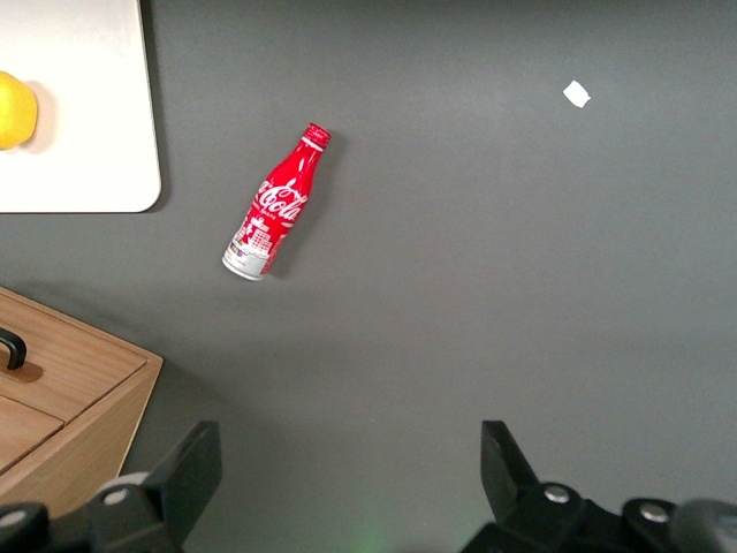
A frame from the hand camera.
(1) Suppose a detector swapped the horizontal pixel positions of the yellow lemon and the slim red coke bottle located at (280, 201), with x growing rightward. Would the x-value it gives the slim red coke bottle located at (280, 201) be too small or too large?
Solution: Too small
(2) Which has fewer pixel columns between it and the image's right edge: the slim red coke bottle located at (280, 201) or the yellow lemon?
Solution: The slim red coke bottle
